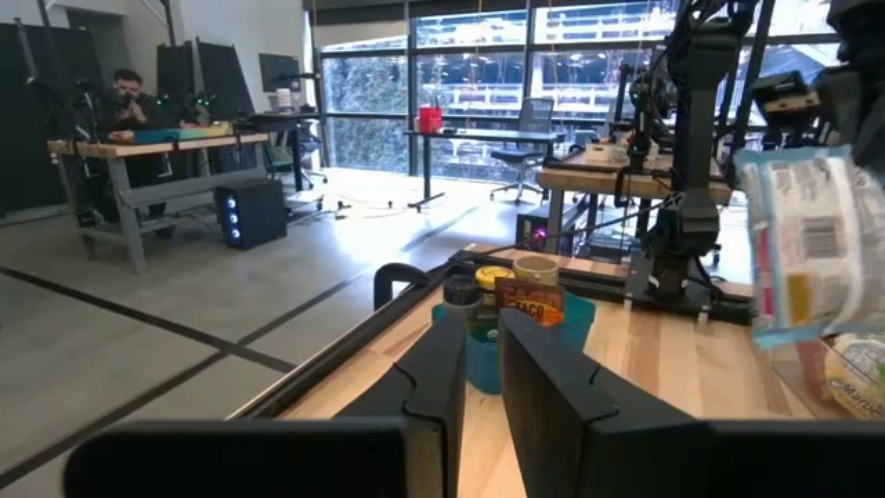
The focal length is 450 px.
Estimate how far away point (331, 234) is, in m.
3.98
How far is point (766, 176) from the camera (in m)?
0.34
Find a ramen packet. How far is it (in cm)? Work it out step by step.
Position in the image: (816, 199)
Opposite edges: (807, 148), (826, 336)
Size in pixels = √((826 - 807)² + (336 - 148)²) = 189 px
True size ≈ 14.4 cm
Distance from the camera = focal length · true size / size in pixels = 450 · 14.4 / 189 = 34.3 cm
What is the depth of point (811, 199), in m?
0.33
